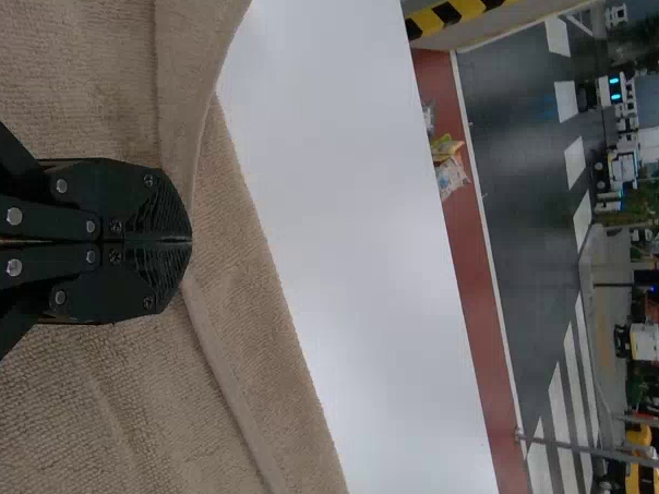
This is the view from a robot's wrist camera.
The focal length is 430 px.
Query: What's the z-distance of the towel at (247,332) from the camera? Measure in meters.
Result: 0.23m
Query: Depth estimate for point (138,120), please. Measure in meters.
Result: 0.21m
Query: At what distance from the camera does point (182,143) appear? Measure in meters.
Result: 0.21m
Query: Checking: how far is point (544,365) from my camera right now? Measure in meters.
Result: 4.08m
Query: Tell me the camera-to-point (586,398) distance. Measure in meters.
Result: 5.63m
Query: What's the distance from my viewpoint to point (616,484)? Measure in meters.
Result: 5.81m
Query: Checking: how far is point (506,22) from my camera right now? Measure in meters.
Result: 2.20m
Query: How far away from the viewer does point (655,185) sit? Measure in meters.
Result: 7.86m
